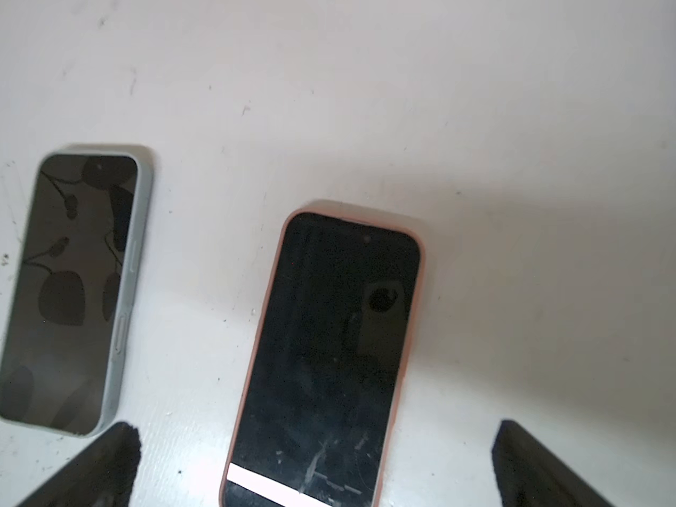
- Which horizontal and vertical shift centers the end effector on the phone at 299,490 (centimeters)? Use signs: + is right and down.
= [-0.5, 8.6]
- Forward gap along the approach axis between gripper tips and the phone at 299,490 (centimeters)?
= 3.8
